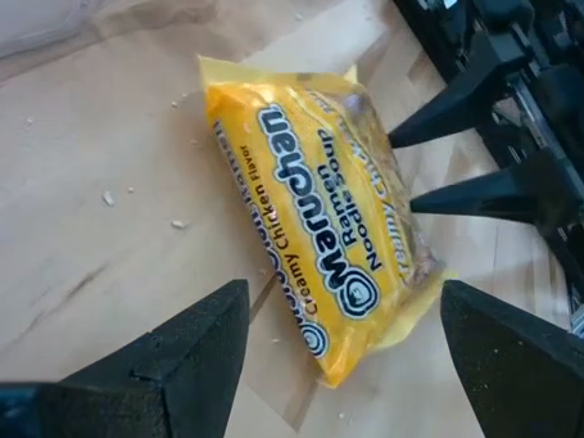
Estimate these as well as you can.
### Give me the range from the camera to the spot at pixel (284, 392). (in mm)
Relative to the camera, the spot at pixel (284, 392) sits at a depth of 169 millimeters.

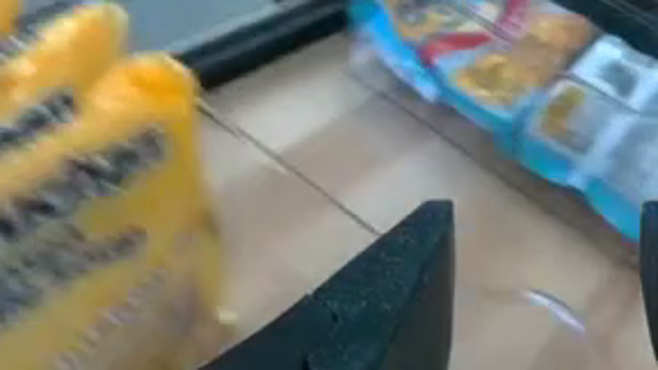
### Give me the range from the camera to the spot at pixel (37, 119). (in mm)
Relative to the camera, the spot at pixel (37, 119) sits at a depth of 230 millimeters.

